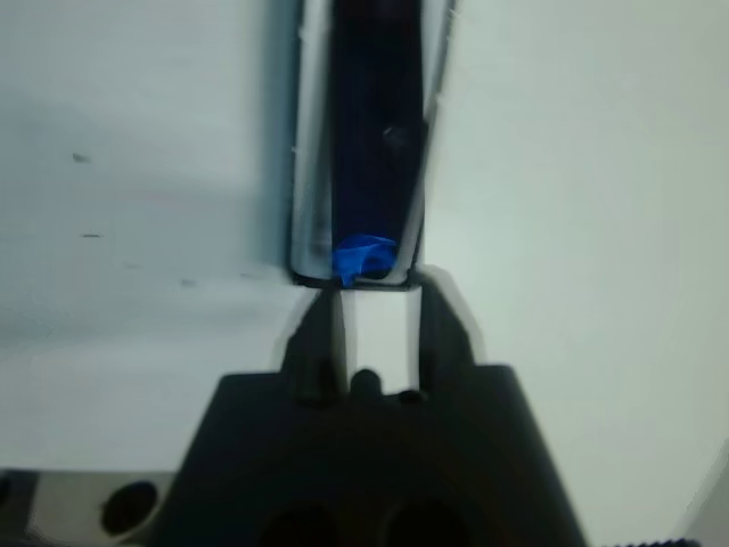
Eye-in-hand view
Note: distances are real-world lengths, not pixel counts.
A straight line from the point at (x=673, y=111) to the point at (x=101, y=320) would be 30.5cm long.
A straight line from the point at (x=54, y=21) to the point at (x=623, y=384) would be 38.5cm long.
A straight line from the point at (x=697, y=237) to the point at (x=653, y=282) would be 5.1cm long.
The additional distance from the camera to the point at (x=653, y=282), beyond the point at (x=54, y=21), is 15.4cm.
